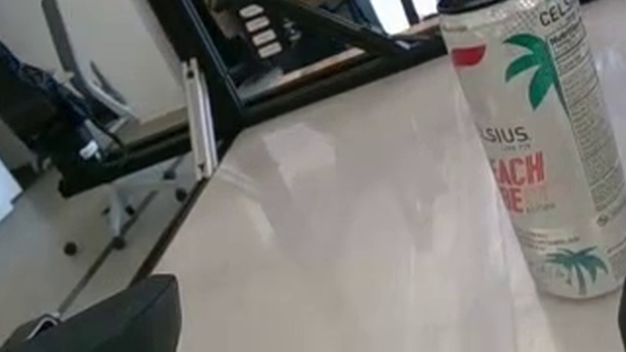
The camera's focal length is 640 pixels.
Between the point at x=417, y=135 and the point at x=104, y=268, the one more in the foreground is the point at x=417, y=135.
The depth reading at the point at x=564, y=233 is 0.30 m.
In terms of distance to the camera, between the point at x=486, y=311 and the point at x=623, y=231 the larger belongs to the point at x=486, y=311.
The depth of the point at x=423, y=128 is 0.60 m.
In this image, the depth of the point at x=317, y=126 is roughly 0.73 m.
